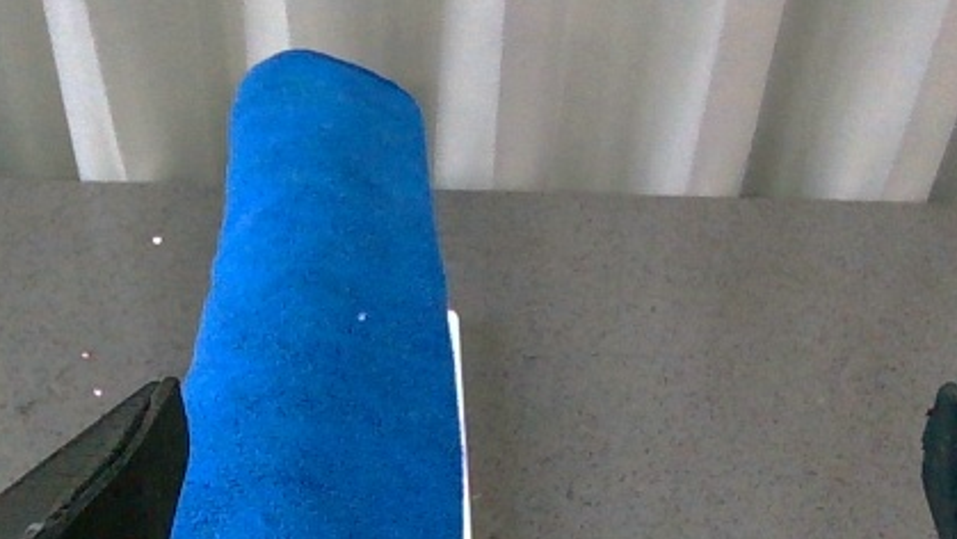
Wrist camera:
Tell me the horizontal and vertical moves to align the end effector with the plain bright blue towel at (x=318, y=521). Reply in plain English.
Move 0.051 m to the left and 0.139 m down.
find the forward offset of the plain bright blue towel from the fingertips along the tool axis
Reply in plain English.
Roughly 0.111 m.
